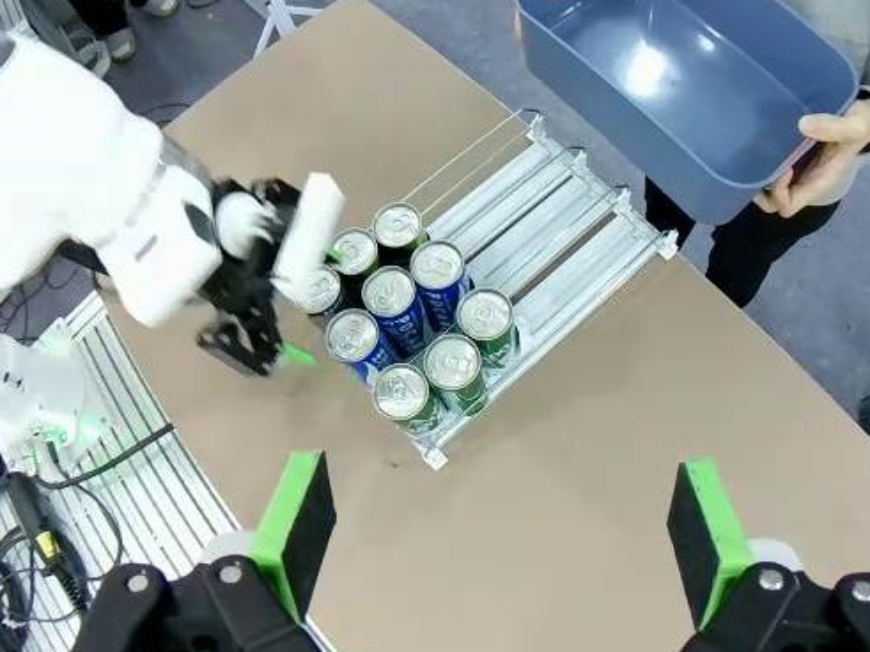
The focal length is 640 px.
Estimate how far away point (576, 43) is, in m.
0.609
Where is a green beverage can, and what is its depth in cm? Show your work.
Pixel: (486, 321)
Edge pixels: (464, 334), (514, 322)
Size in the image = sqrt((514 - 464)^2 + (334 - 322)^2) = 51 px
Actual size: about 4.7 cm
Distance from the camera = focal length * actual size / size in the image = 640 * 4.7 / 51 = 59.0 cm
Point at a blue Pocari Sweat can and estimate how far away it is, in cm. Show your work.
Pixel: (388, 291)
Edge pixels: (380, 323), (417, 297)
Size in the image = sqrt((417 - 380)^2 + (323 - 297)^2) = 45 px
Actual size: about 4.4 cm
Distance from the camera = focal length * actual size / size in the image = 640 * 4.4 / 45 = 62.6 cm
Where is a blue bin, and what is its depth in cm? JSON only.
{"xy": [672, 52], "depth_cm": 59.8}
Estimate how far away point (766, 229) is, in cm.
90.4
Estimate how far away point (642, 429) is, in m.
0.669
